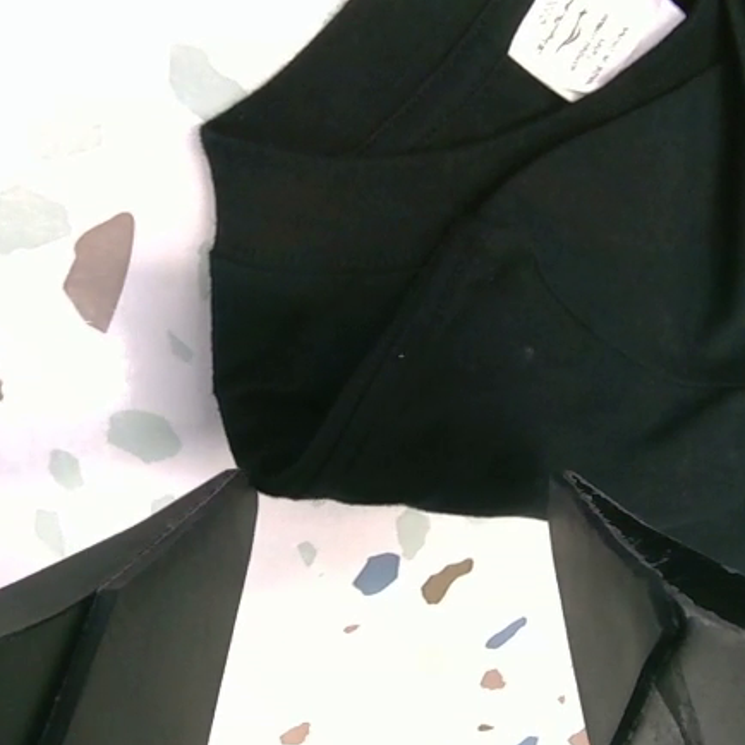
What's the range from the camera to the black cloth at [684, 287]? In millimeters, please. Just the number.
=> 182
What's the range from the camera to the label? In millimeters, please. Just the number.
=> 154
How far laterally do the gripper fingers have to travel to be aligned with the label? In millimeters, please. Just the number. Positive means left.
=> -47
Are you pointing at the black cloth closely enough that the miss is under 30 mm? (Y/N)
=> N.
